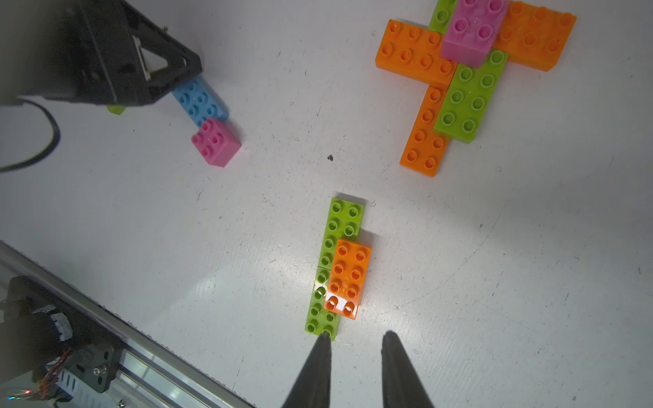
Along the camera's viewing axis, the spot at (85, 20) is 6 in out.
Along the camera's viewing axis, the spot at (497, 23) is 6 in out.
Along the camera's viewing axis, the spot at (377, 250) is 8 in out.
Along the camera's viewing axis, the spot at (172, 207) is 10 in out.
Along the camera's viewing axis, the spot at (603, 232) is 7 in out.
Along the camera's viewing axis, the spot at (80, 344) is 12 in out.
